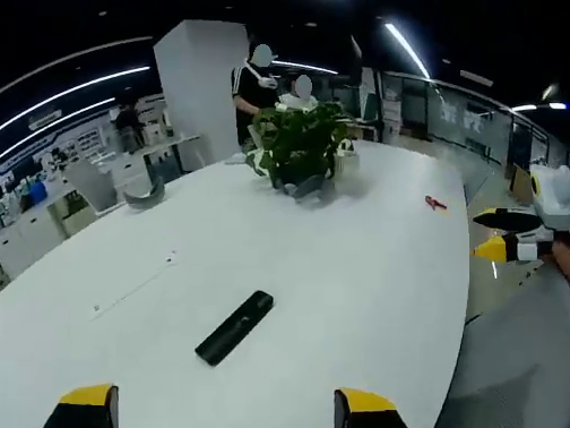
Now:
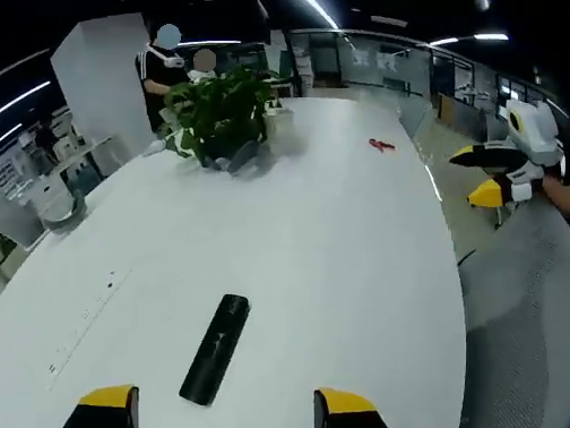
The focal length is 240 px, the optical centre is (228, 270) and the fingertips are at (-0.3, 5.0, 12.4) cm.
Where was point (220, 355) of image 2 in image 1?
[238, 333]
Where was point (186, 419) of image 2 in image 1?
[194, 374]
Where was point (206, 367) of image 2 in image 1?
[224, 338]
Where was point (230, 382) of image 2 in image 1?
[239, 353]
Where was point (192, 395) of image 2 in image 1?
[205, 355]
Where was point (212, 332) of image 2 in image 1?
[237, 314]
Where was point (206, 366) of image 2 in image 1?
[224, 337]
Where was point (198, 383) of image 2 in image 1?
[213, 347]
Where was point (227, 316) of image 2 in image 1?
[254, 306]
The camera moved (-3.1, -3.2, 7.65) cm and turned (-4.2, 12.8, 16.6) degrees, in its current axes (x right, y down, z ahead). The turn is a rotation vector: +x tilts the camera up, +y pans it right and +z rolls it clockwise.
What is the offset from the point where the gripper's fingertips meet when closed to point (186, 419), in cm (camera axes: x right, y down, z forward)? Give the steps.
Same point in image 1: (194, 374)
Lens distortion: too large to triangulate
Estimated depth ≈ 24.0 cm
Right of the camera ≈ -5.0 cm
Down from the camera ≈ 17.6 cm
Offset = (right, down, depth) − fingertips = (-5.0, 17.6, 24.0) − (-0.3, 5.0, 12.4) = (-4.7, 12.6, 11.6) cm
Would the fingertips close on that exact spot? no
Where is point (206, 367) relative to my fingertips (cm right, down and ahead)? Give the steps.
Same point in image 1: (224, 338)
Lens distortion: too large to triangulate
Estimated depth ≈ 27.0 cm
Right of the camera ≈ -2.7 cm
Down from the camera ≈ 11.6 cm
Offset = (right, down, depth) − fingertips = (-2.7, 11.6, 27.0) − (-0.3, 5.0, 12.4) = (-2.4, 6.6, 14.6) cm
Would the fingertips close on that exact spot? no
